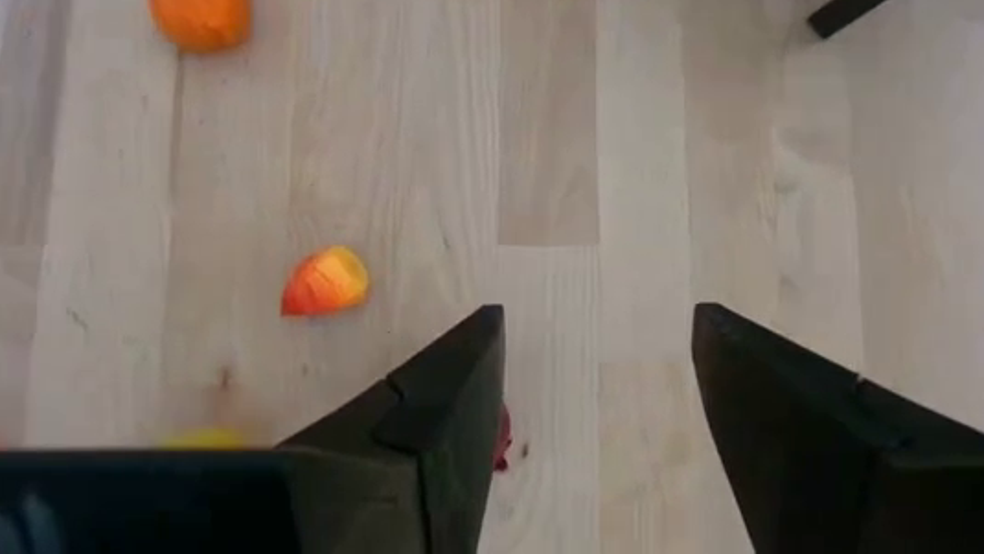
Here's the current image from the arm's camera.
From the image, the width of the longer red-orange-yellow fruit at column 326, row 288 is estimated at 33 millimeters.
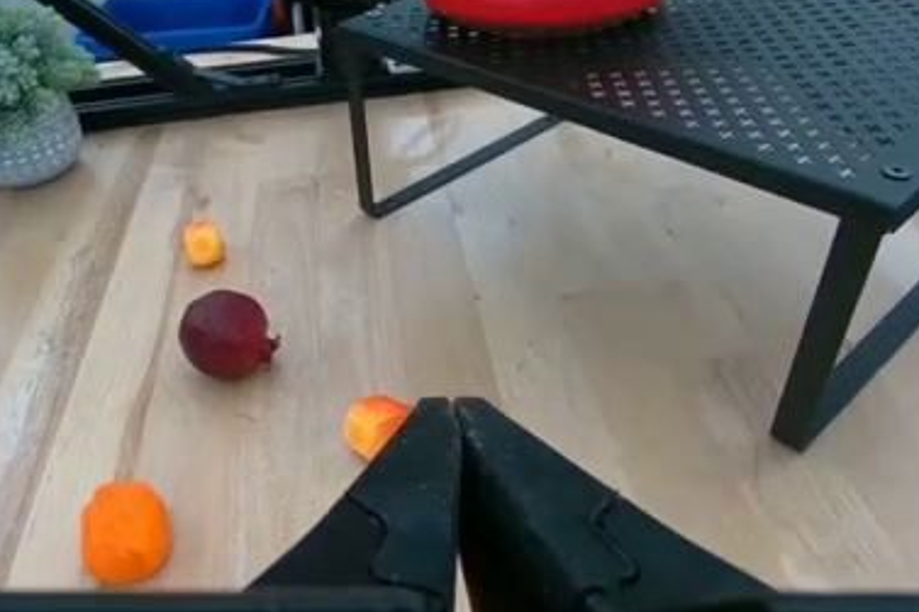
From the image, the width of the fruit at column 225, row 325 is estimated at 48 millimeters.
